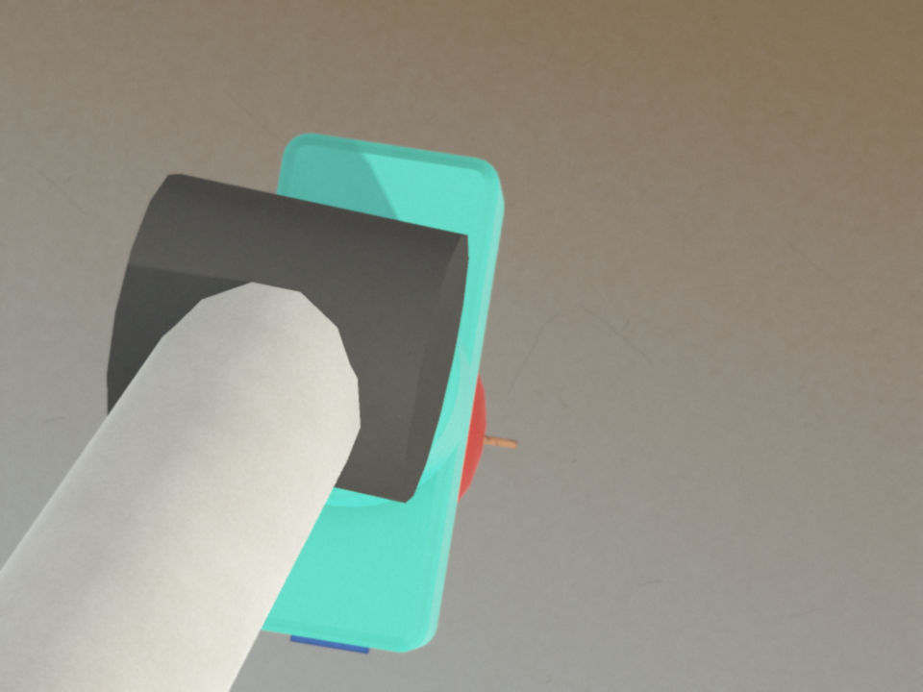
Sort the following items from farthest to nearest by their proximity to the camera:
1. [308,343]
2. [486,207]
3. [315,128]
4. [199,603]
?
[315,128] > [486,207] > [308,343] > [199,603]

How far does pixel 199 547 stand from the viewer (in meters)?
0.40

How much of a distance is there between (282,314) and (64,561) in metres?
0.09

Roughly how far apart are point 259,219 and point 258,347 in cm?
3.8

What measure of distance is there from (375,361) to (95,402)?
698mm

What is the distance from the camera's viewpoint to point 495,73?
4.163 feet

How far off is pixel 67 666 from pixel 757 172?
0.90m

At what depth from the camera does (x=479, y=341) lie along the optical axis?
654 mm

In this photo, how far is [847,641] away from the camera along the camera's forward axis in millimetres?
1096

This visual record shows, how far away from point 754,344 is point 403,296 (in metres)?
0.72

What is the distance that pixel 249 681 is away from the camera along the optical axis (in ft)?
3.53

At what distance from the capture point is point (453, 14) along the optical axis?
129.0cm

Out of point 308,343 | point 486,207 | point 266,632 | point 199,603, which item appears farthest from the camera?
point 266,632

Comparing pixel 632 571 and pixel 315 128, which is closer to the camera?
pixel 632 571

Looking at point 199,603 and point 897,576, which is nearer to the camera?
point 199,603

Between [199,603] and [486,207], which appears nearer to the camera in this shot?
[199,603]

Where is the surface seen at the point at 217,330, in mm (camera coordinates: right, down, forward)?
(-44, -3, 458)

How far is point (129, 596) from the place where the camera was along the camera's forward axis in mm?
387

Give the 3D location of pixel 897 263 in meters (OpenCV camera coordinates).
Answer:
(0.208, -0.039, 1.211)

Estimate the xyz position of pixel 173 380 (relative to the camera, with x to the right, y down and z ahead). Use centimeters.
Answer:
(-5.0, 0.6, 44.3)

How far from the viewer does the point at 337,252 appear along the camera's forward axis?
47.8 centimetres

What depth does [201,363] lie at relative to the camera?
44.6cm

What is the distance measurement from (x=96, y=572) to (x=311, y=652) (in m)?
0.70
